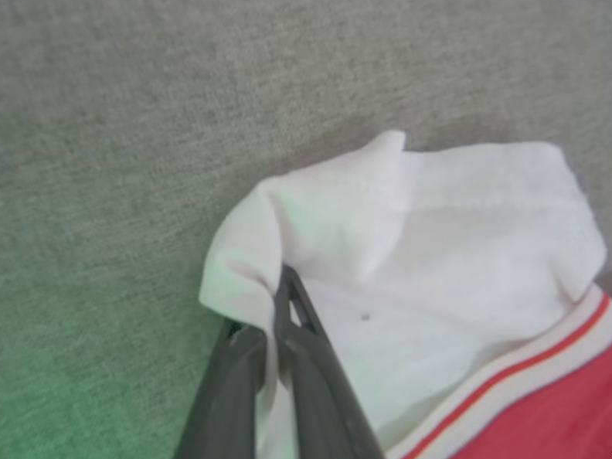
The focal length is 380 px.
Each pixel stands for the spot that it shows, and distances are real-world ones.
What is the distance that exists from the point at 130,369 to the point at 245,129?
74 mm

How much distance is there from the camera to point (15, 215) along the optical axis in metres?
0.085

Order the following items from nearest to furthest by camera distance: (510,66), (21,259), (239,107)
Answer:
(21,259) → (239,107) → (510,66)

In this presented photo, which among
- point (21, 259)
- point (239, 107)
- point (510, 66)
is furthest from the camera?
point (510, 66)

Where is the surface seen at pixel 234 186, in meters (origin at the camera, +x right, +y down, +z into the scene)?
(-0.020, -0.013, 0.107)

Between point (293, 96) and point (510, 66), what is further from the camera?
point (510, 66)

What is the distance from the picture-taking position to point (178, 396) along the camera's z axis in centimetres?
10.7

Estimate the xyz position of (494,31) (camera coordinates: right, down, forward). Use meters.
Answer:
(0.073, -0.077, 0.149)

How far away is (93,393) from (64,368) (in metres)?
0.010

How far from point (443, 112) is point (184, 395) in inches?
5.01

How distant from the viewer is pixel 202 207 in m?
0.104

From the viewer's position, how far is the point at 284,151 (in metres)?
0.114

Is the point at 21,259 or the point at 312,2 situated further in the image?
the point at 312,2

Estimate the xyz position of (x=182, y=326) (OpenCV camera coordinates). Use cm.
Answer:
(-3.4, 2.7, 10.5)

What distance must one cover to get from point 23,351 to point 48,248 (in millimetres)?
27

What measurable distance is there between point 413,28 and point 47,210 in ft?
0.419

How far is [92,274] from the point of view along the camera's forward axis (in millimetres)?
94

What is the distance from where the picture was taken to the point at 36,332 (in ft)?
0.293

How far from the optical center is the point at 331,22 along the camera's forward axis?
118 millimetres

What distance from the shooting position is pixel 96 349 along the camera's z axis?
0.314 feet

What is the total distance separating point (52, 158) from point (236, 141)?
0.047 meters

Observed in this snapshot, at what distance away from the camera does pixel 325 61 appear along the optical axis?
118mm
